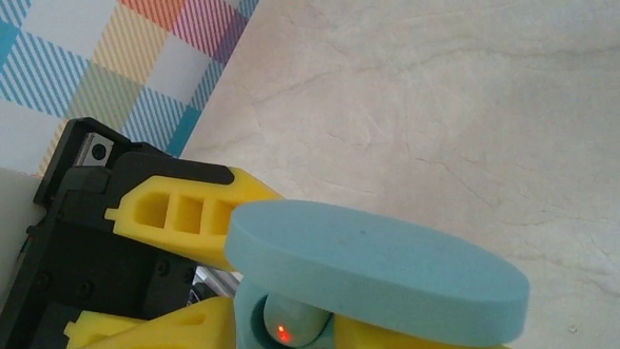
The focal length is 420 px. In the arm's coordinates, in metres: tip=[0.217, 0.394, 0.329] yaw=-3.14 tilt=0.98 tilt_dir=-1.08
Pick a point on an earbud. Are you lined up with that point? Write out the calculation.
Earbud: pixel (293, 323)
Where the gripper would land if it went straight down: (285, 317)
Offset right in the image ≈ 0.002 m
Offset up in the image ≈ -0.001 m
Image right, in the arm's axes = (cos(yaw), sin(yaw)) = (cos(-3.14), sin(-3.14)) = (-1.000, -0.002)
Image up, in the arm's axes = (-sin(yaw), cos(yaw)) = (0.002, -1.000)
Move = offset right · image right + offset up · image up = 0.002 · (-1.000, -0.002) + (-0.001) · (0.002, -1.000) = (-0.002, 0.001) m
New position = tip + move = (0.217, 0.394) + (-0.002, 0.001) = (0.215, 0.395) m
Length of the move = √((-0.002)² + 0.001²) = 0.002 m
Lined up (within 0.02 m)? 0.002 < 0.02, so yes
